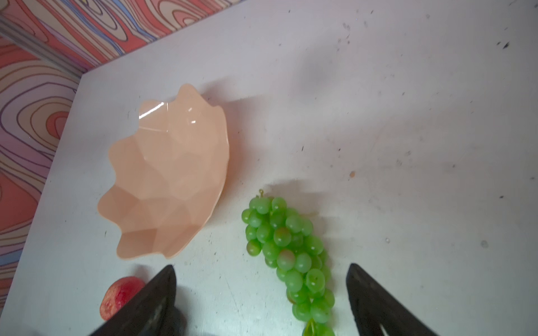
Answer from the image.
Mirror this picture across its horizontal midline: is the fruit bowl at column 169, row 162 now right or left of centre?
left
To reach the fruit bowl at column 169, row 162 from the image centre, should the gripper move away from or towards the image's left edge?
towards
